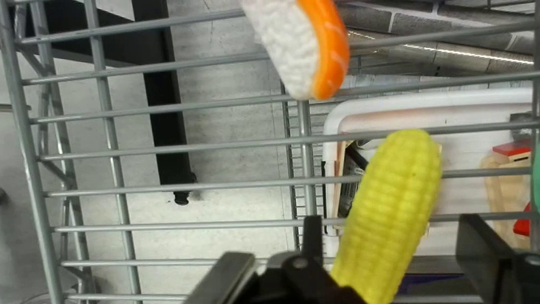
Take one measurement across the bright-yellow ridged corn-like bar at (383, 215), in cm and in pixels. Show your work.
Real size ≈ 3.1 cm
Edge pixels: (352, 203), (425, 232)
Apparent size = √((425 − 352)² + (232 − 203)²) = 79 px
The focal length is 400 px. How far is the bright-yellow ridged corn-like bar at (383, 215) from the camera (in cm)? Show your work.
Depth = focal length × real size ÷ apparent size = 400 × 3.1 ÷ 79 = 15.7 cm
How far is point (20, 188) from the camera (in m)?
1.052
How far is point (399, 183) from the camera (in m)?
0.151
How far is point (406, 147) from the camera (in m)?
0.156
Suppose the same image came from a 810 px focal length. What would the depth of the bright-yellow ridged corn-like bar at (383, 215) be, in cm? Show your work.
Depth = focal length × real size ÷ apparent size = 810 × 3.1 ÷ 79 = 31.8 cm
